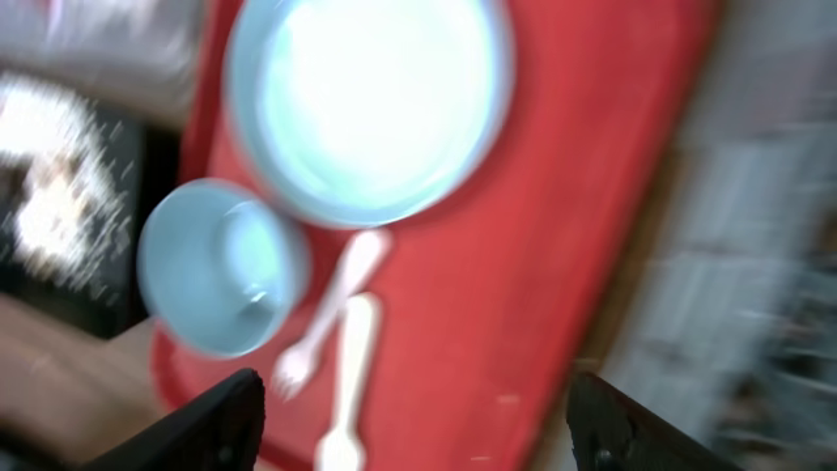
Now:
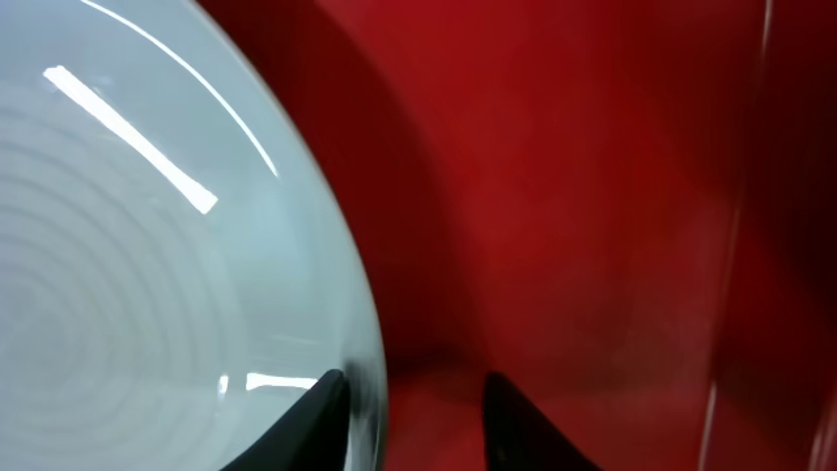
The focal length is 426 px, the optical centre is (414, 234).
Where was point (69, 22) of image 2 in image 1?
out of view
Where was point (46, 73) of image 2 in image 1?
out of view
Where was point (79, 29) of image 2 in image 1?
out of view
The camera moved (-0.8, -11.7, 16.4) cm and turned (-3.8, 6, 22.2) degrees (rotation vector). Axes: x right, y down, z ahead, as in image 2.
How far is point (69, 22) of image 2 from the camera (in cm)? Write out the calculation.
Match in image 1: out of view, so can't triangulate
Estimated depth ~ 8.7 cm
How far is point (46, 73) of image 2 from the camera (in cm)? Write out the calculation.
Match in image 1: out of view, so can't triangulate
Estimated depth ~ 9.2 cm
